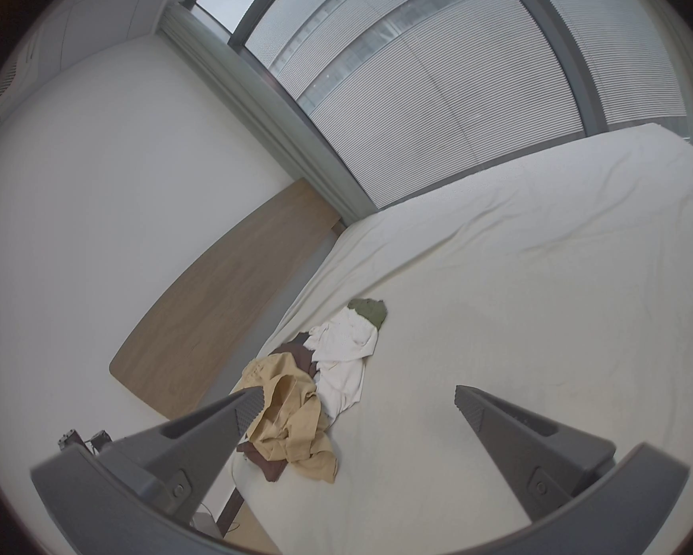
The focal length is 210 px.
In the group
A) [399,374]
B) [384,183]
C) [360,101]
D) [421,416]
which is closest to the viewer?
[421,416]

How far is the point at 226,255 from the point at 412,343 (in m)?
0.91

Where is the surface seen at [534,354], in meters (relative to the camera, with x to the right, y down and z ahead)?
(0.283, 0.115, 0.225)

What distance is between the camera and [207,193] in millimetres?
951

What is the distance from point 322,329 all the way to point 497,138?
121.1cm

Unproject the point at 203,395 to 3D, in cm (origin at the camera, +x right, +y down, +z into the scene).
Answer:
(-61.6, 49.0, 69.7)

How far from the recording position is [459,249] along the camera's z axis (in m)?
0.52

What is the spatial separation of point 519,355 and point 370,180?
1283mm

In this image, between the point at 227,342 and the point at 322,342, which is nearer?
the point at 322,342

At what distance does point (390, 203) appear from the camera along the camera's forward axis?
1.31 meters

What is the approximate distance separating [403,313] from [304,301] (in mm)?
570

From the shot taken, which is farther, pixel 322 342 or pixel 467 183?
pixel 467 183

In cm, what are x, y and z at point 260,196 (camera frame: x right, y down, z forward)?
(-52.8, -49.9, 117.9)

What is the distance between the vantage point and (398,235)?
0.84 meters

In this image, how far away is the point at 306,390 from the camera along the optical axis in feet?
1.36

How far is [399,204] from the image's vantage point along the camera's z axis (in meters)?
1.13

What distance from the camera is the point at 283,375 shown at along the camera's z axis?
418mm

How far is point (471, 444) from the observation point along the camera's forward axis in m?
0.20

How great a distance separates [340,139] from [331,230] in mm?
618

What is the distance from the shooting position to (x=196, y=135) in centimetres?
92.5

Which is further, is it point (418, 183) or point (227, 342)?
point (418, 183)

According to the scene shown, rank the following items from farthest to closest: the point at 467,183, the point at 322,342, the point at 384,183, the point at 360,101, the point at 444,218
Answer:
1. the point at 384,183
2. the point at 360,101
3. the point at 467,183
4. the point at 444,218
5. the point at 322,342

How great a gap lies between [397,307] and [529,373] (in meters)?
0.34
